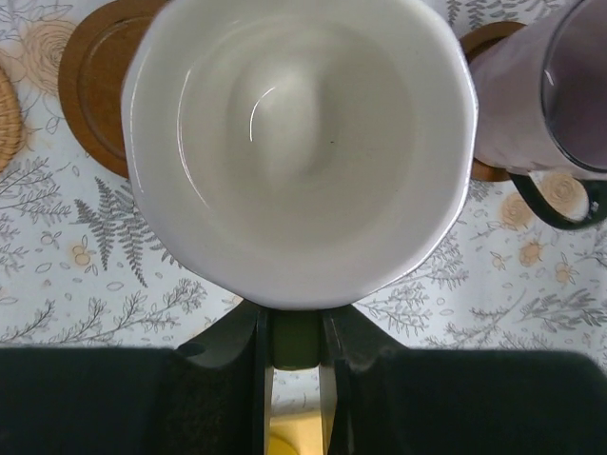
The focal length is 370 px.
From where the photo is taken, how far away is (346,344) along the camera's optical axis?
78 mm

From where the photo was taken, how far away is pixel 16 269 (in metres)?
0.237

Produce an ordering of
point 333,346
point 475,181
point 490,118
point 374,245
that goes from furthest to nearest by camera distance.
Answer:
point 475,181
point 490,118
point 374,245
point 333,346

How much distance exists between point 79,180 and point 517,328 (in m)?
0.348

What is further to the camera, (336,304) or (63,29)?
(63,29)

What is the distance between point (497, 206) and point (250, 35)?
0.829 feet

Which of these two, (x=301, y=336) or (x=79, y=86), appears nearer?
(x=301, y=336)

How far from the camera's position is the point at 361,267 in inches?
3.77

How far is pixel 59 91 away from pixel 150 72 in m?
0.174

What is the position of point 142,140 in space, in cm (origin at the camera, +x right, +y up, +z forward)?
(-3.8, 2.1, 8.8)

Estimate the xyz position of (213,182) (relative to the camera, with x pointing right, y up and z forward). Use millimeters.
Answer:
(-24, 12, 98)

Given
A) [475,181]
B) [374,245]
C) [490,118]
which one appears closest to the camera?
[374,245]

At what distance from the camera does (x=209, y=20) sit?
8.6 cm

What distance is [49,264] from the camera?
24.0cm

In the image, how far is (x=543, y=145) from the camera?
0.185 meters

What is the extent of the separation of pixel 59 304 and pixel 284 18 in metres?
0.243

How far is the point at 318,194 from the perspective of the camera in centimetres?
10.7

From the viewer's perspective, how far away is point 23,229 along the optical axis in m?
0.234

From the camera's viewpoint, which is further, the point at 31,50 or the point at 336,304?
the point at 31,50

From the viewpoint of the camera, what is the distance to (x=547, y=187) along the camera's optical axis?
0.945ft

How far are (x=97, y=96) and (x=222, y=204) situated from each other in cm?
17.5

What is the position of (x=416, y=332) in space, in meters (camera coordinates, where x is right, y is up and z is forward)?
(0.089, -0.083, 0.290)

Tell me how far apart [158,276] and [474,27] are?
0.280m
